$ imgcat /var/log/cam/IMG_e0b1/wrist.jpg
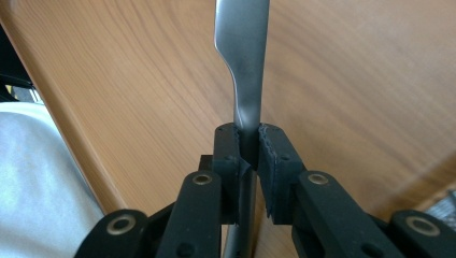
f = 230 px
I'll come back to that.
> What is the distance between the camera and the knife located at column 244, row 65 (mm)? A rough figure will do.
79 millimeters
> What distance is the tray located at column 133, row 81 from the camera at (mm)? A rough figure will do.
178 millimeters
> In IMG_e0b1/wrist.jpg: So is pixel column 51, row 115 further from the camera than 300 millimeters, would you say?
no
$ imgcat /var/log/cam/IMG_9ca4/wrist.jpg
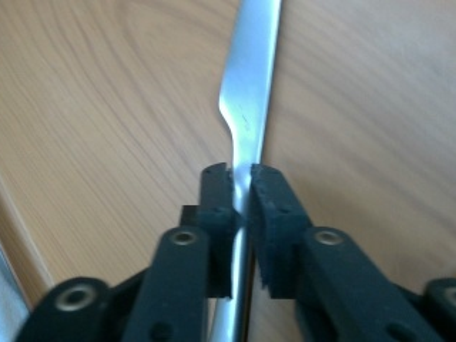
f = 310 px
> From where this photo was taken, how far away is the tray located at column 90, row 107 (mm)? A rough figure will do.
168 millimeters
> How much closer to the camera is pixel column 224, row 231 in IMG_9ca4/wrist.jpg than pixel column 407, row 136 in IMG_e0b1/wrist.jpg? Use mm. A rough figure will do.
34 millimeters
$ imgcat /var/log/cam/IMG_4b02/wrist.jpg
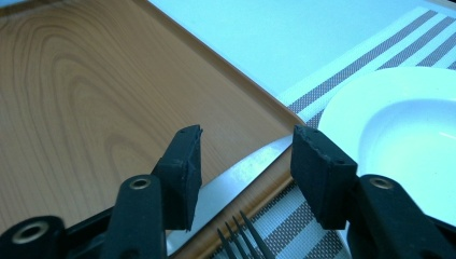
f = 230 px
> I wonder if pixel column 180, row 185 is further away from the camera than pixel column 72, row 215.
no
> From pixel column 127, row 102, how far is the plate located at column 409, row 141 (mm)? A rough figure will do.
235 millimeters
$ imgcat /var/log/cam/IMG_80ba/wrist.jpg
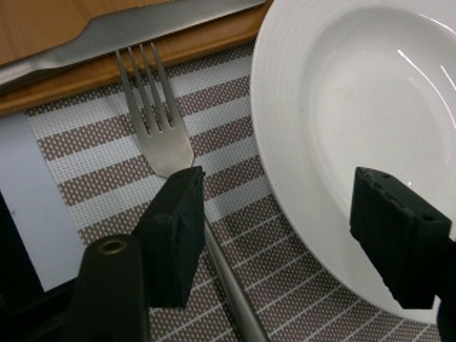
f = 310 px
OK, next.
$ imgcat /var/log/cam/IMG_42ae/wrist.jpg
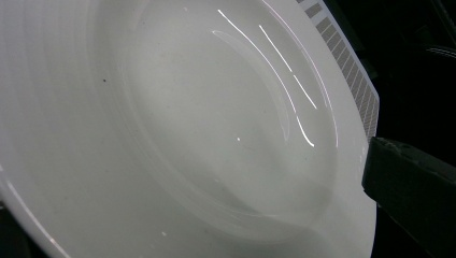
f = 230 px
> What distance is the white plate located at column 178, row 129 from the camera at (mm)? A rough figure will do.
115 millimeters
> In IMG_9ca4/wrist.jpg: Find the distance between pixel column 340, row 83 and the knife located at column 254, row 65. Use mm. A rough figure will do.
34 millimeters
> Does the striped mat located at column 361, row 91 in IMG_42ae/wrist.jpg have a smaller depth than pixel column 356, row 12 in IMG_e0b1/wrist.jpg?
no
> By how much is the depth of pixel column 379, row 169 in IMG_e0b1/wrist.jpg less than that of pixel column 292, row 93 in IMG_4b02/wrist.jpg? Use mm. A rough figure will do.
110 millimeters
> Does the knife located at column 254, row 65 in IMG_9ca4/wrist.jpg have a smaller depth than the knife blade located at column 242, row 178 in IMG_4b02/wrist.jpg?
yes
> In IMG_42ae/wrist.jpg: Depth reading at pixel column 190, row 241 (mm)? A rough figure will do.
71 millimeters
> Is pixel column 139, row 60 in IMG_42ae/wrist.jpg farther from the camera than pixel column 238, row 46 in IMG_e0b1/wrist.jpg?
yes
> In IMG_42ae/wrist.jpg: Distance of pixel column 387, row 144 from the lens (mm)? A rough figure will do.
81 millimeters
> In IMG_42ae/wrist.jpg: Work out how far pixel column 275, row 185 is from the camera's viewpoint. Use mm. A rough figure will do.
132 millimeters
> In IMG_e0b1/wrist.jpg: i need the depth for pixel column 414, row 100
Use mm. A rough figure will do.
109 millimeters
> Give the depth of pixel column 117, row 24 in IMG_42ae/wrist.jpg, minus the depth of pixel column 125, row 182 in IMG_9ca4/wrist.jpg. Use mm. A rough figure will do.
-57 millimeters
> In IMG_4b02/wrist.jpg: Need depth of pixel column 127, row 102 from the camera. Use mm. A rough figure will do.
209 millimeters
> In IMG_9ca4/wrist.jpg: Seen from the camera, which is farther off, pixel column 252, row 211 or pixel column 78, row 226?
pixel column 78, row 226
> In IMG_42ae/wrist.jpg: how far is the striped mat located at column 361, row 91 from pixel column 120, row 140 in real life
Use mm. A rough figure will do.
328 millimeters
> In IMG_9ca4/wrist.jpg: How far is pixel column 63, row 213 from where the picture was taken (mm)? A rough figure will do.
165 millimeters
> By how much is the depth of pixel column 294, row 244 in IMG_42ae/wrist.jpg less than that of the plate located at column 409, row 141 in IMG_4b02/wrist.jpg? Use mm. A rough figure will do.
82 millimeters
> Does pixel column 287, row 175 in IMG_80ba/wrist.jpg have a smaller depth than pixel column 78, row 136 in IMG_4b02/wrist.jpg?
yes
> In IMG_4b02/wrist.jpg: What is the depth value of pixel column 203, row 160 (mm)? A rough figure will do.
174 millimeters
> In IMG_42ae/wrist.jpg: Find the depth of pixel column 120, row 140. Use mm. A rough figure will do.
73 millimeters
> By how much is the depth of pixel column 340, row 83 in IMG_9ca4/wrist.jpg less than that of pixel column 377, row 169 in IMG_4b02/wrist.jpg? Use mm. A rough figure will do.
44 millimeters
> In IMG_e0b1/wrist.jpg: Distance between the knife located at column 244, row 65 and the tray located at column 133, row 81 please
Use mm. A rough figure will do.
127 millimeters
